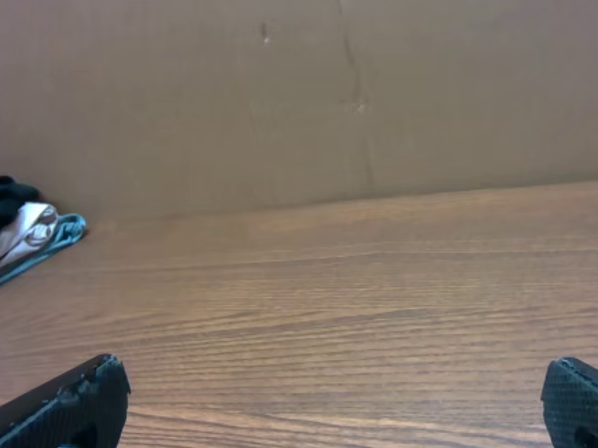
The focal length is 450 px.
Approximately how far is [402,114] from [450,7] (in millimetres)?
138

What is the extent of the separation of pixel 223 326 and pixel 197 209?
321 millimetres

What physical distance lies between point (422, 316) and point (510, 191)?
277 millimetres

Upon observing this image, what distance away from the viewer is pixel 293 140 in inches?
24.78

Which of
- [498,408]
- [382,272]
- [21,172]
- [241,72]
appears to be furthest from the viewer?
[21,172]

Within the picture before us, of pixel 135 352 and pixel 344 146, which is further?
pixel 344 146

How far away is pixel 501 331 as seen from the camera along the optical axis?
1.152 feet

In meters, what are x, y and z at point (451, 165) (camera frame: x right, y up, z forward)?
(0.210, 0.080, 0.595)

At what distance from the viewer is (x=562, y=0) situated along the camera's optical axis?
0.468m

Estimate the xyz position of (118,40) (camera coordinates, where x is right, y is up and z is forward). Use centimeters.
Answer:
(-23.9, 24.6, 61.0)

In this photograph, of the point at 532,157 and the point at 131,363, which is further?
the point at 532,157

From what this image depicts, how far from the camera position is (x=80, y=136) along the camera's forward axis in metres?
0.707

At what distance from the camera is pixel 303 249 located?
0.552m

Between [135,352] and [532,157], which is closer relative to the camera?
[135,352]

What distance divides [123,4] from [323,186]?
13.91 inches

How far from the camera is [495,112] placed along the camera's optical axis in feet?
1.791

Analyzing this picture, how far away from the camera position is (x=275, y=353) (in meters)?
0.391

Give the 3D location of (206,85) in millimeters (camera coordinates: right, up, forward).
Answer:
(-124, 188, 615)

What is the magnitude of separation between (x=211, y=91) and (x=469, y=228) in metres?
0.387

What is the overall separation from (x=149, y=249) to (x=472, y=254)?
439mm

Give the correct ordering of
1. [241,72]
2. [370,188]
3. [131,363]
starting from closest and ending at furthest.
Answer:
[131,363]
[241,72]
[370,188]

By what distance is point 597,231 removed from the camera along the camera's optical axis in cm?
44.5

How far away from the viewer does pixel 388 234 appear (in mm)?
541
